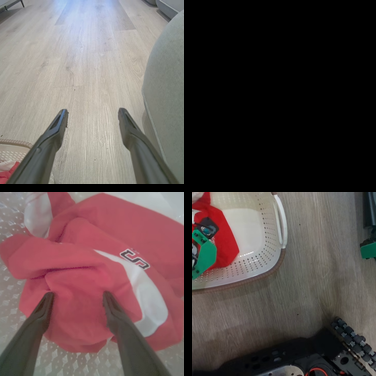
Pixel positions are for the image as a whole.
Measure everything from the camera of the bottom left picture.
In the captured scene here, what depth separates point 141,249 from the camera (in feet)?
0.546

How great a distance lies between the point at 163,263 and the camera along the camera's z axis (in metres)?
0.162

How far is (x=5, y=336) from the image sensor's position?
0.394 feet

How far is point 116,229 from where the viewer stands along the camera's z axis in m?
0.166

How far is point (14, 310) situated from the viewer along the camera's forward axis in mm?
134

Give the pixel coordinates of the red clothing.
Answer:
[98,243]

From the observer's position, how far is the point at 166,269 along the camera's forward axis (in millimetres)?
164

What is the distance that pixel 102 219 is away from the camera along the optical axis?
0.521 ft

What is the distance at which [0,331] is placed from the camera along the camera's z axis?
0.119 m
